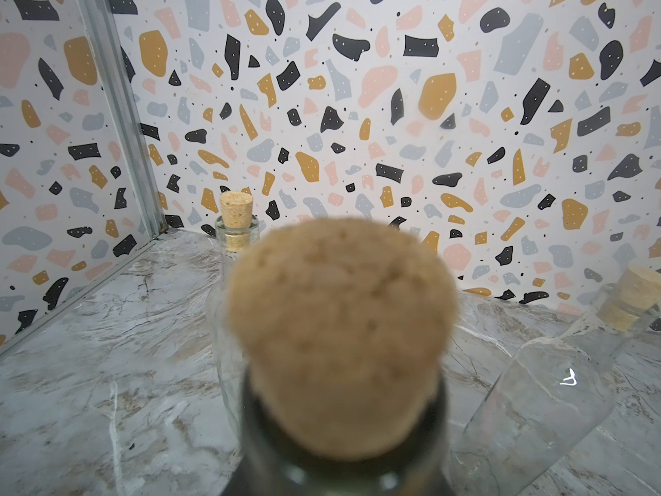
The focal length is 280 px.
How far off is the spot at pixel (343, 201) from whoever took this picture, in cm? 57.7 centimetres
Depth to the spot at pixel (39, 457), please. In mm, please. 288 millimetres
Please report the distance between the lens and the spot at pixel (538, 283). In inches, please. 22.2 inches
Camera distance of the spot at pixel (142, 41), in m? 0.512 metres
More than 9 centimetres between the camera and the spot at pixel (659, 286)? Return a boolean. true
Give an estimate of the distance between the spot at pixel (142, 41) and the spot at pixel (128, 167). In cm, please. 22.4 centimetres
